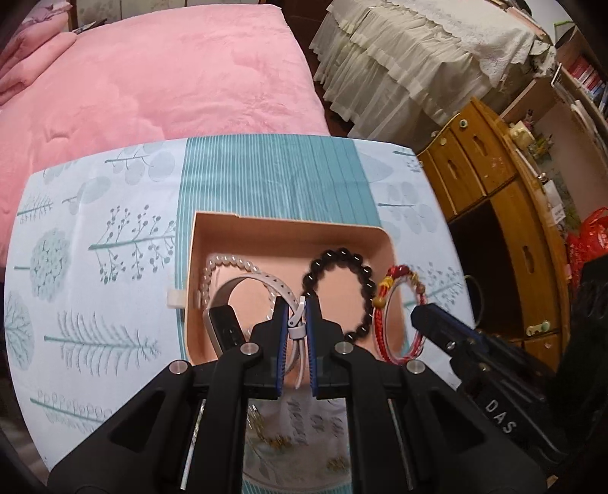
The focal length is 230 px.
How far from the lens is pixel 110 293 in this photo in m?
0.166

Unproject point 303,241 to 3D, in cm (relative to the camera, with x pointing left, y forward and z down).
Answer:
(-0.4, 22.1, 0.2)

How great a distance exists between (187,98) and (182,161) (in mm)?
347

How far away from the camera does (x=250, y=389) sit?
63 millimetres

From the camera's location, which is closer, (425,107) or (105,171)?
(105,171)

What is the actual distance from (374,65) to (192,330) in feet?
4.312

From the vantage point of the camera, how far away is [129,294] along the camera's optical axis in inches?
6.77

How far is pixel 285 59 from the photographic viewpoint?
607 millimetres

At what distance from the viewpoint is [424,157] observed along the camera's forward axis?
0.871 meters

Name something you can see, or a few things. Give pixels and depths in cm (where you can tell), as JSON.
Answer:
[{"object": "watch", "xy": [224, 327], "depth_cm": 12.6}, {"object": "red woven bracelet", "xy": [395, 315]}, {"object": "pink bed", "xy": [160, 76], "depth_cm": 46.1}, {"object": "black beaded bracelet", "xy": [338, 293]}, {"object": "white beaded bracelet", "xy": [224, 262]}, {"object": "pale blue leaf-patterned cloth", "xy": [95, 266]}]

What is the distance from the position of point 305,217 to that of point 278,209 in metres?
0.030

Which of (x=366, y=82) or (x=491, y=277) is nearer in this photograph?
(x=491, y=277)

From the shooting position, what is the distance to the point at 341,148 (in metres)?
0.306

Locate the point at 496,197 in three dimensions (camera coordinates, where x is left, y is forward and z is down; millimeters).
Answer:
(-666, 566, -142)

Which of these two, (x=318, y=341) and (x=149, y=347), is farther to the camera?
(x=149, y=347)

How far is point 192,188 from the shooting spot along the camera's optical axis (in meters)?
0.229

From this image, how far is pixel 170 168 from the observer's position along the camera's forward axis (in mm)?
231

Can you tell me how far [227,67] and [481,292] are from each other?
134.5 centimetres
